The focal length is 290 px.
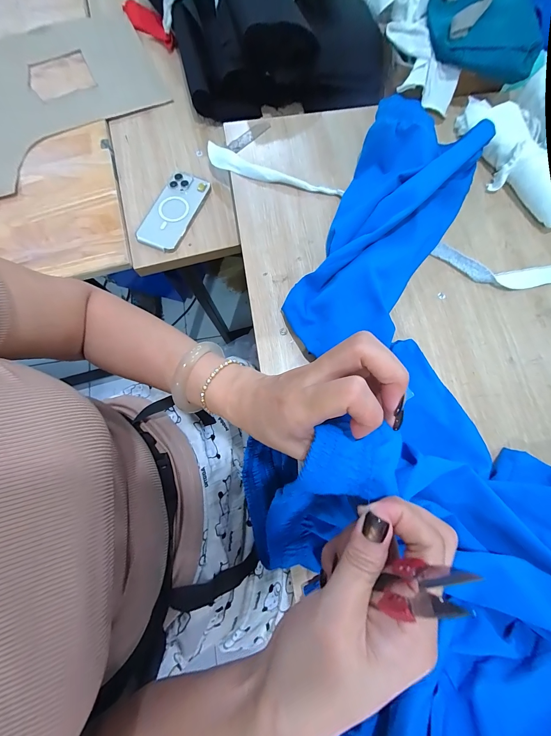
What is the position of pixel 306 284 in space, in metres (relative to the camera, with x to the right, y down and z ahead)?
(0.048, -0.127, 0.419)

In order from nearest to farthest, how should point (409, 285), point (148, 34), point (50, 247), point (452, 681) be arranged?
point (452, 681), point (409, 285), point (50, 247), point (148, 34)

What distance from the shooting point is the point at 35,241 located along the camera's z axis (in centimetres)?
51.9

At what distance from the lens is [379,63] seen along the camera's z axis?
1.642ft

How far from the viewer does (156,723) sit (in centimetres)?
22.5

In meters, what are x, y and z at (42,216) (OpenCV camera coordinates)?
(-0.409, -0.273, 0.526)

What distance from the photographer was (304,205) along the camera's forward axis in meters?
0.482

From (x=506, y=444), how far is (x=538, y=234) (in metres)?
0.360

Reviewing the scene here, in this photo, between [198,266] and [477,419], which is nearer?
[477,419]

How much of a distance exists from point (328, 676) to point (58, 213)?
2.290ft

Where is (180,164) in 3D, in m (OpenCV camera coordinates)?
(-0.187, -0.415, 0.574)

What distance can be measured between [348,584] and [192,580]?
0.830 ft

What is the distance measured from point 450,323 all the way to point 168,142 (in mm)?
647

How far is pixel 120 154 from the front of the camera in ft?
1.866

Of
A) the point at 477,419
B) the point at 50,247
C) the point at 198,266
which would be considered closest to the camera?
the point at 477,419

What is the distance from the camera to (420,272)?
447mm

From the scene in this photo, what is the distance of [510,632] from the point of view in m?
0.283

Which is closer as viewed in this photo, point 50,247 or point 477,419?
point 477,419

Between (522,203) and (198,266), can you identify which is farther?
(198,266)

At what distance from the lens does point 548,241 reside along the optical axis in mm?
452

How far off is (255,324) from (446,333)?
0.955 ft

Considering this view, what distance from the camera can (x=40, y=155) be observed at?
0.560m

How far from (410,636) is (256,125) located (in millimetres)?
706
